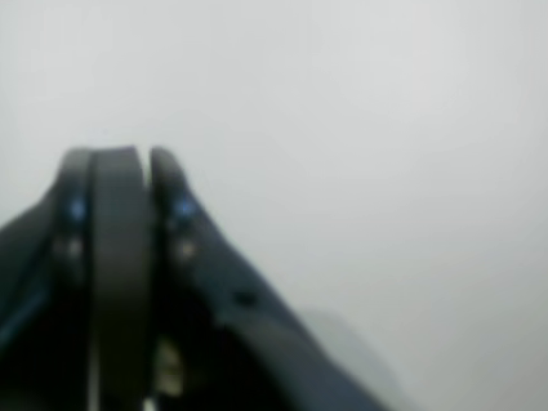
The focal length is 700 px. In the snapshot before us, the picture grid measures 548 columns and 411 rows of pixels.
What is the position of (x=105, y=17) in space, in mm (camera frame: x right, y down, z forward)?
(-53, -59, 215)

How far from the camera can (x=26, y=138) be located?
8.34 inches

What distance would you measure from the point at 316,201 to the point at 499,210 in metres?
0.047

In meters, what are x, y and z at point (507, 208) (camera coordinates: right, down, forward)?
(0.060, 0.001, 0.206)

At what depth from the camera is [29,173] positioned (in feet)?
0.691

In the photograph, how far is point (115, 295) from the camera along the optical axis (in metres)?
0.090

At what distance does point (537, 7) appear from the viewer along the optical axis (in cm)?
21.2

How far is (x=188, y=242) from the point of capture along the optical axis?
0.093m

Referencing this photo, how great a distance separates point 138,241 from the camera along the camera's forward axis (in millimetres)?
93

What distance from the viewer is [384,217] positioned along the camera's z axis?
0.677 ft

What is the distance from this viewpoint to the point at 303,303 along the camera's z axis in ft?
0.671

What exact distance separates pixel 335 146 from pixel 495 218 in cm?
4.6

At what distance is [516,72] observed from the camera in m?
0.210

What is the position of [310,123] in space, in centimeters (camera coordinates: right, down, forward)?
(0.9, -2.3, 21.0)

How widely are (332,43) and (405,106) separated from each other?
0.027 metres

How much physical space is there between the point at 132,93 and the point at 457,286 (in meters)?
0.107
